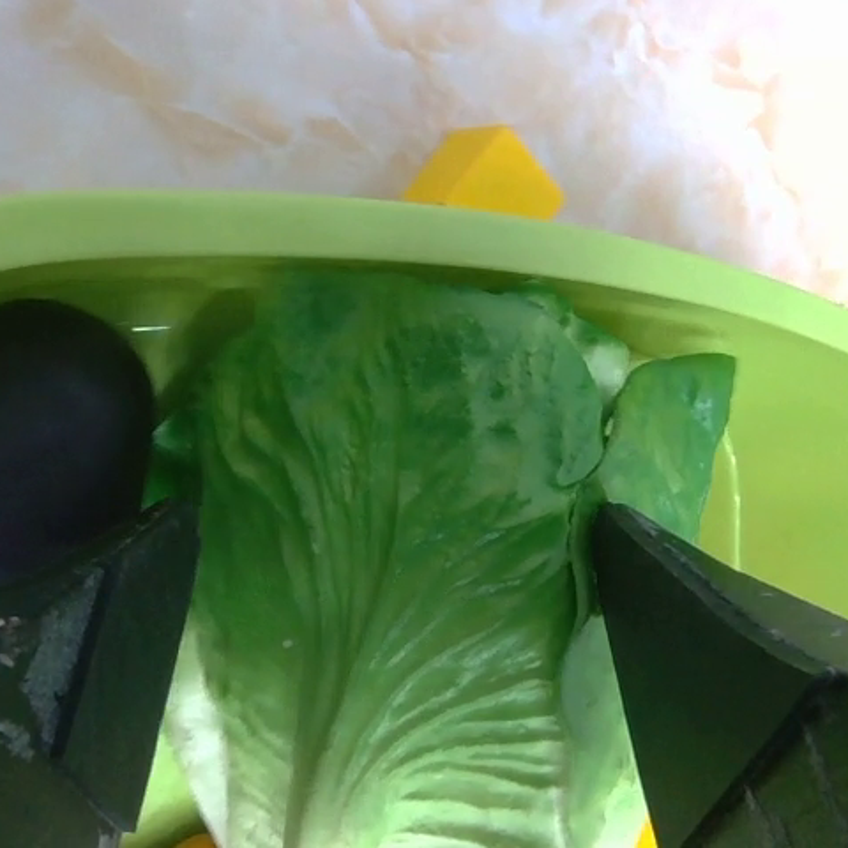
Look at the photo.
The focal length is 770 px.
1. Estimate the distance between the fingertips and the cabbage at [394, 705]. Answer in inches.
1.5 inches.
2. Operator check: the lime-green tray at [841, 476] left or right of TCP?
Right.
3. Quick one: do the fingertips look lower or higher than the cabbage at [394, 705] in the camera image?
Higher.
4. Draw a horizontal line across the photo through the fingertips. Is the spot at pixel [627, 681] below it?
Yes.
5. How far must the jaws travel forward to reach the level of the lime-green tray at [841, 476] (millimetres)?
43 millimetres.
